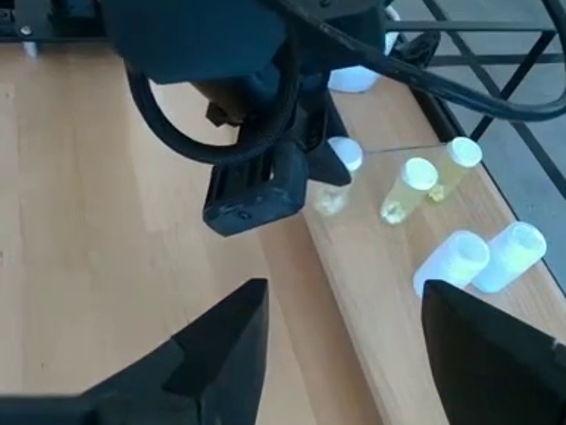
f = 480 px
**Fingertips: closer than 14 centimeters to the small white cylindrical bottle at 516,247?**
No

**Find: distance between gripper tips and the white ribbed cap at 347,147. I need it in cm.**
24.1 centimeters

